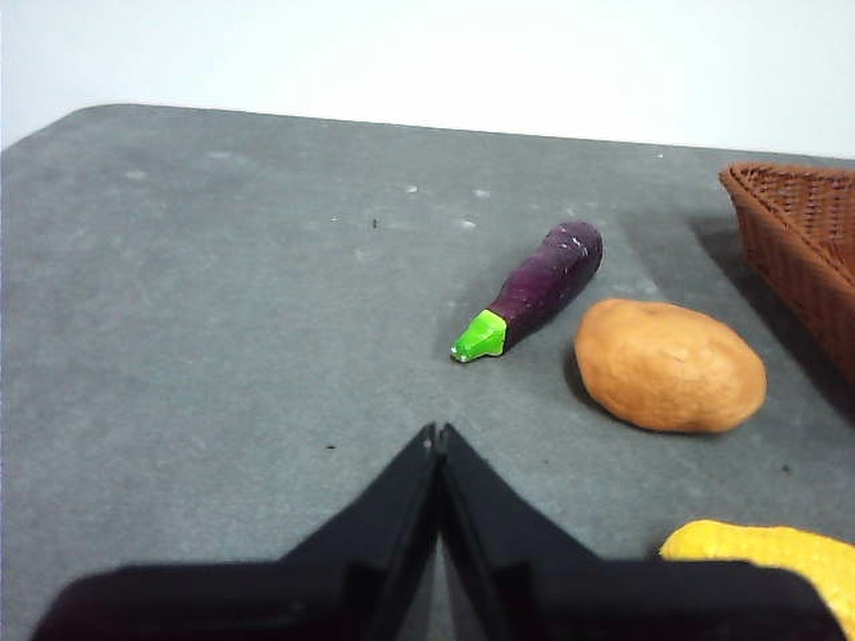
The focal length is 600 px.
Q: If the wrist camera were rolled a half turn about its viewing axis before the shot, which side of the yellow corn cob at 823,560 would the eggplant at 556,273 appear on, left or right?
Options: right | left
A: right
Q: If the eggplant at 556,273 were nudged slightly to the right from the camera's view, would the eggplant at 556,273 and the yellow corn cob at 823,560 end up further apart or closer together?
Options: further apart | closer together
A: closer together
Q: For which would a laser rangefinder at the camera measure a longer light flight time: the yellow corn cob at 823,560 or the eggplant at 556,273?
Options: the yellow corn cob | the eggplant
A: the eggplant
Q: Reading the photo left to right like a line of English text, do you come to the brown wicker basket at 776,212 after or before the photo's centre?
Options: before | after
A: after
